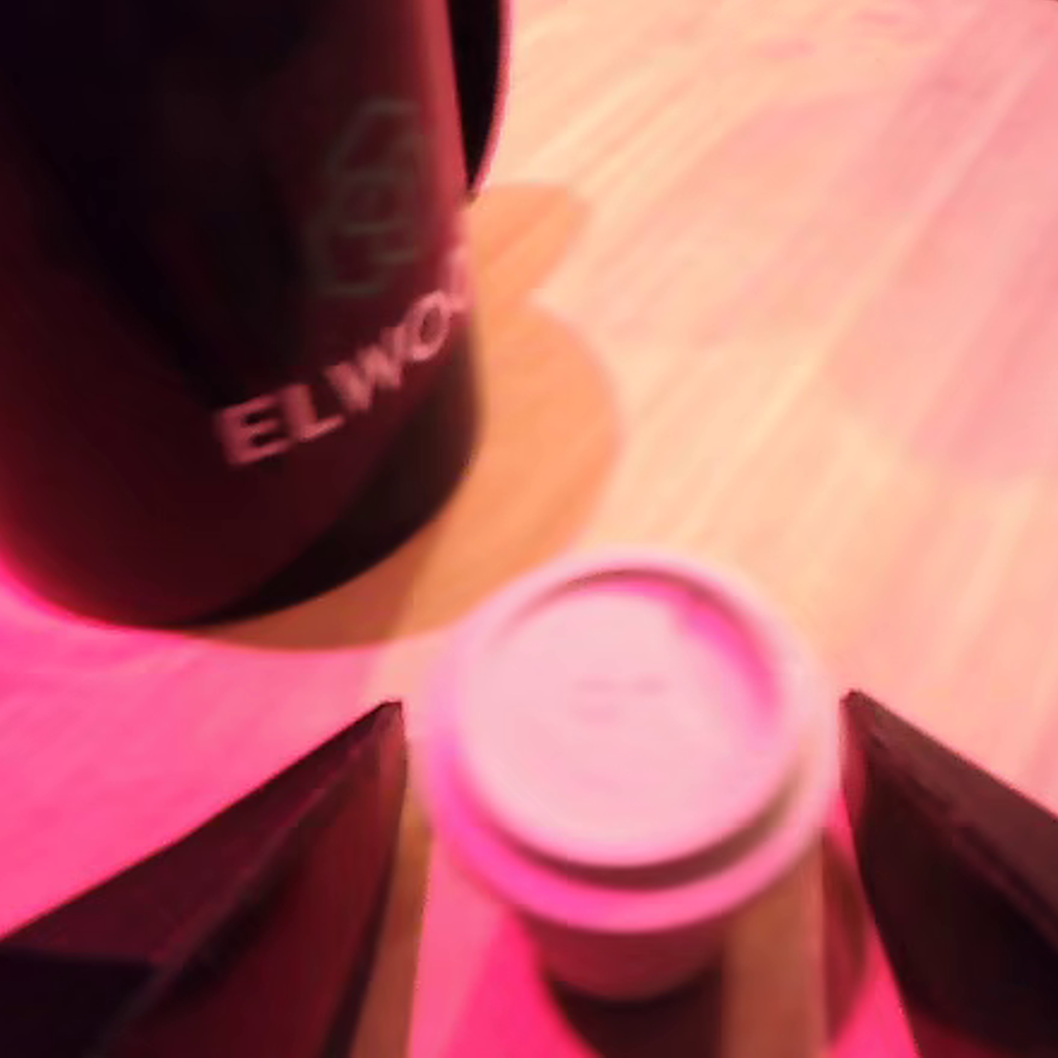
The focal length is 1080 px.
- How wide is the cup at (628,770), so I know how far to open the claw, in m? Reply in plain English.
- The cup at (628,770) has a width of 0.03 m.
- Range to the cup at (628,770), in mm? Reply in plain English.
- The estimated depth of the cup at (628,770) from the camera is 88 mm.
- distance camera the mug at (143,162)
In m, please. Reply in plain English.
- The z-distance from the camera to the mug at (143,162) is 0.10 m.
